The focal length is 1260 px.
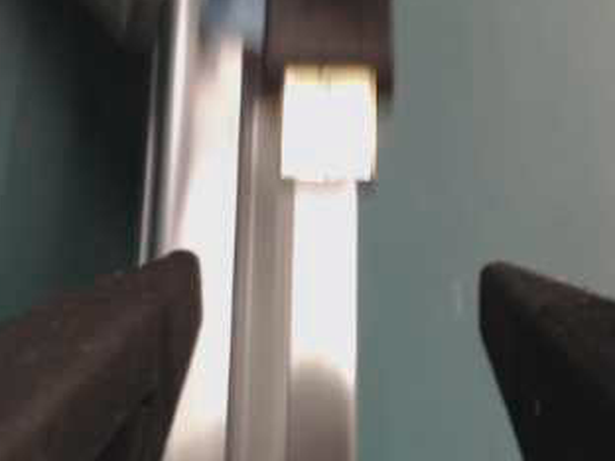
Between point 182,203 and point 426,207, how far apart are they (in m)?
0.057

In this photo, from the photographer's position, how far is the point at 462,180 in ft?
0.741

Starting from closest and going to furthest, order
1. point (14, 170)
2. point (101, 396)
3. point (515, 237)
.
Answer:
point (101, 396)
point (14, 170)
point (515, 237)

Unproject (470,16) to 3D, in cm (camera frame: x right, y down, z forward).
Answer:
(3.1, -4.1, 23.9)

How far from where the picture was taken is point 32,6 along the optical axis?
0.214 metres

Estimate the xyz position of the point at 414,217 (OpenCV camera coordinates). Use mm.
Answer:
(19, -2, 221)

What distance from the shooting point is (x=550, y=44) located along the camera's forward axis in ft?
0.796

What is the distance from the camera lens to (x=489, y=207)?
0.740ft

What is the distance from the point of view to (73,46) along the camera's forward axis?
213mm

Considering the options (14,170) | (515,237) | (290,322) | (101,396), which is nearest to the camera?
(101,396)

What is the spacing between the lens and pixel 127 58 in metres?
0.215

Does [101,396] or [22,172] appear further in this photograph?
[22,172]

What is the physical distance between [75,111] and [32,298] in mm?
33

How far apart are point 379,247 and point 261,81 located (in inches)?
1.68

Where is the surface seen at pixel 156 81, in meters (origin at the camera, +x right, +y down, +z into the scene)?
(-0.024, -0.023, 0.196)

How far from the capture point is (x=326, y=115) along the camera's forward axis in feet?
0.518

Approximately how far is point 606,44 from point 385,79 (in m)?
0.101

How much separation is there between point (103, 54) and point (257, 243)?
5.6cm

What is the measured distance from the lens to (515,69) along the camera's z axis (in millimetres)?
238

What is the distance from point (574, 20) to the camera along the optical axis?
0.246m

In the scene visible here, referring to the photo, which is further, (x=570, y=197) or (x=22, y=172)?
(x=570, y=197)

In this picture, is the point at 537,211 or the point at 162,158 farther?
the point at 537,211
